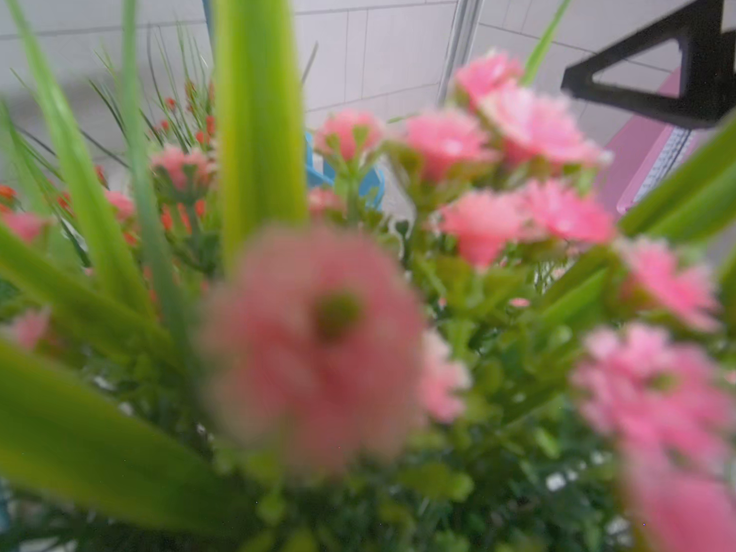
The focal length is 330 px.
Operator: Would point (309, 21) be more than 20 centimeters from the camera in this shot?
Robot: yep
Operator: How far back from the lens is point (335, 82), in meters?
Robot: 0.547
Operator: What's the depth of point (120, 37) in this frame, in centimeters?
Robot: 36.0
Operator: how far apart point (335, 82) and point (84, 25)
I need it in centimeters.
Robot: 32.7
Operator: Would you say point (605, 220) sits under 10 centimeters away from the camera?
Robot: yep
